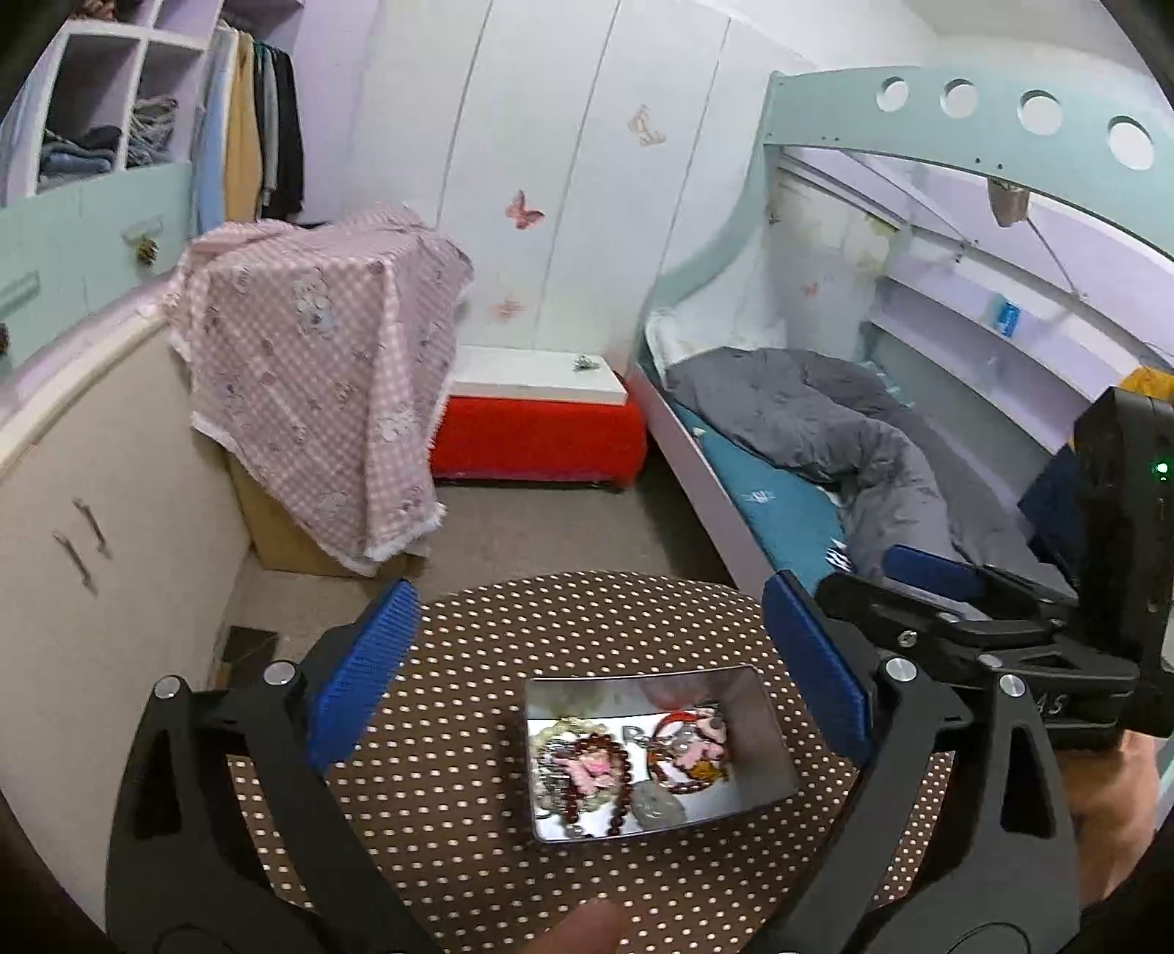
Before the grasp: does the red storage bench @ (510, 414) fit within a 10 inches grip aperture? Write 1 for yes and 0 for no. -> 0
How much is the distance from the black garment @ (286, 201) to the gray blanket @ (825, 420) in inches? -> About 64.3 inches.
